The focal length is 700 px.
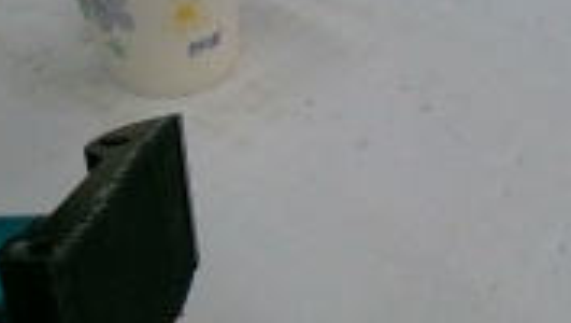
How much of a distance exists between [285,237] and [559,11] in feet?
0.60

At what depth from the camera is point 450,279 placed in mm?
203

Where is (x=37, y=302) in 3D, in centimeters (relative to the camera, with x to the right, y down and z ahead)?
(-2.5, 1.5, 7.6)

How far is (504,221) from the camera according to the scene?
0.22 m

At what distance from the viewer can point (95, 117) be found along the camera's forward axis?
274 millimetres

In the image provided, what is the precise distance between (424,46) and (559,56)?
5.7 centimetres

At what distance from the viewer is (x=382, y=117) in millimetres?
263

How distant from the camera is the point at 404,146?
24.9 cm

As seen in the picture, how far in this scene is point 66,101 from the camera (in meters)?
0.28

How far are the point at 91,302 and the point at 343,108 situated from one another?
0.638 ft

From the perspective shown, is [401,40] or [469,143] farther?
[401,40]

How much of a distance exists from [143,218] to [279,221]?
129 millimetres

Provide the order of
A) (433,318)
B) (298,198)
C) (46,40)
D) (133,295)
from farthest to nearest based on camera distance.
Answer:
1. (46,40)
2. (298,198)
3. (433,318)
4. (133,295)

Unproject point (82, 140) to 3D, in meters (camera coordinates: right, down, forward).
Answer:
(-0.072, -0.007, 0.264)

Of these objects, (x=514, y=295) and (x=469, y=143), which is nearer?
(x=514, y=295)

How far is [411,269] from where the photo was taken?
207 millimetres

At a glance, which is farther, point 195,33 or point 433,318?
point 195,33

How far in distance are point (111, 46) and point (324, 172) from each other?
0.10 metres

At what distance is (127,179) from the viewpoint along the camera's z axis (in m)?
0.10

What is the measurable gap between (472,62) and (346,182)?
89 millimetres

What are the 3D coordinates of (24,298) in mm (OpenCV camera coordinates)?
(-27, 14, 76)

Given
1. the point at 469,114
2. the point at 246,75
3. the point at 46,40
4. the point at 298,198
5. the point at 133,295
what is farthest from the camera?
the point at 46,40

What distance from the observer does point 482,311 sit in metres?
0.19
